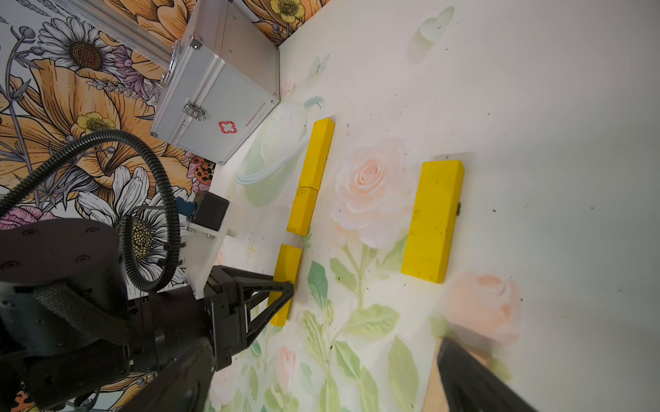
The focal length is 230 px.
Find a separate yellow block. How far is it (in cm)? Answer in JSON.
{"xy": [324, 126], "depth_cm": 31.9}
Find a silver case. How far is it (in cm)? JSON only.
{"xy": [223, 75], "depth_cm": 41.4}
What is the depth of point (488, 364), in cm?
14.6
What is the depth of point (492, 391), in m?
0.065
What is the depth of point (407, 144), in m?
0.235
